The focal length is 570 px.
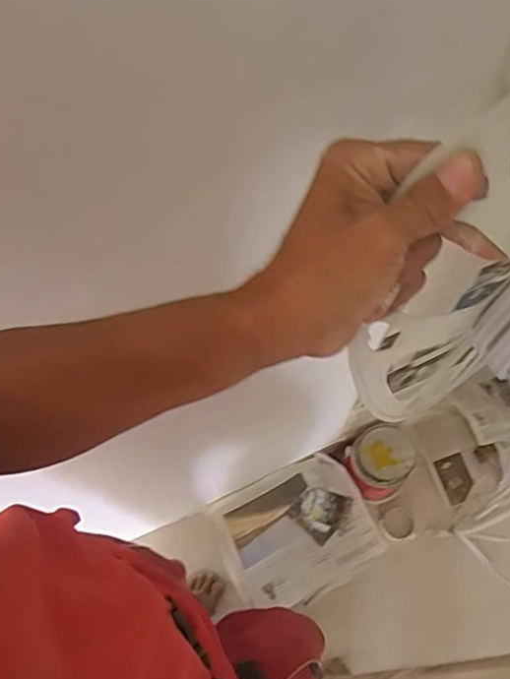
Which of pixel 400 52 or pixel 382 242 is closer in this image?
pixel 382 242

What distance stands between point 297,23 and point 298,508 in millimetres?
1110

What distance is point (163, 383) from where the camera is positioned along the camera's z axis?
33.0 centimetres

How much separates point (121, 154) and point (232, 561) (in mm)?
1034

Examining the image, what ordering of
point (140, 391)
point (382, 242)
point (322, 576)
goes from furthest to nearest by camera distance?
1. point (322, 576)
2. point (140, 391)
3. point (382, 242)

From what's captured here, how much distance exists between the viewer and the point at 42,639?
0.948 ft

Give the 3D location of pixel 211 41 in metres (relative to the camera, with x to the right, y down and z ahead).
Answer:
(-0.026, -0.183, 0.369)

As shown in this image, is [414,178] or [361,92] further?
[361,92]

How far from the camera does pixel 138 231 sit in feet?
2.171

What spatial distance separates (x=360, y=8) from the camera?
392mm

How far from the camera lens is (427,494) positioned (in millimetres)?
1398

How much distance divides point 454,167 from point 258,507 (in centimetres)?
118.1

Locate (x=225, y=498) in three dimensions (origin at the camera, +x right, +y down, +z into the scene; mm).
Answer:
(-71, 395, 1387)

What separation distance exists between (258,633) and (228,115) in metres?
0.655

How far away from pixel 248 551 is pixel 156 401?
107.0cm

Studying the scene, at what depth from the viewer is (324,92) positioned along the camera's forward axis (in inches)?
17.42

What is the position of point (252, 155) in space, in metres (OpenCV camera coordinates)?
(-0.001, -0.150, 0.484)

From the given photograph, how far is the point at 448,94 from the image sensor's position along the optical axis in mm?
471

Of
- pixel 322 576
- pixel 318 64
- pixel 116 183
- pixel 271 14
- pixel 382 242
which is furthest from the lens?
pixel 322 576

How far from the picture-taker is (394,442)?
4.308 ft

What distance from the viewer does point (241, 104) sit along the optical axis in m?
0.432

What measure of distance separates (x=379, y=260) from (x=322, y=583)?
113.6 centimetres

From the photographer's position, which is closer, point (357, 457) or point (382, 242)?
point (382, 242)
